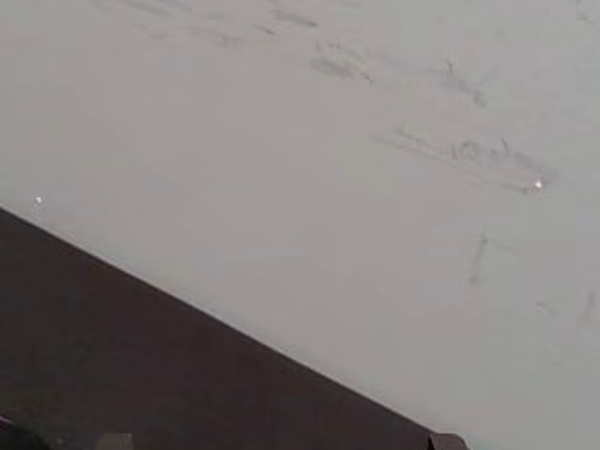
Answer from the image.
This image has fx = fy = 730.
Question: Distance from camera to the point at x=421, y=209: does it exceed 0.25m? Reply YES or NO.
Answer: YES

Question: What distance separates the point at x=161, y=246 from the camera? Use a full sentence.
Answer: The z-distance from the camera to the point at x=161, y=246 is 0.441m.

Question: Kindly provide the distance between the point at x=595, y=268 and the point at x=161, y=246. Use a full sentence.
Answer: The point at x=595, y=268 and the point at x=161, y=246 are 0.244m apart.

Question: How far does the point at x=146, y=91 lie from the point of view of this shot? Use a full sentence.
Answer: The camera is separated from the point at x=146, y=91 by 0.413m.

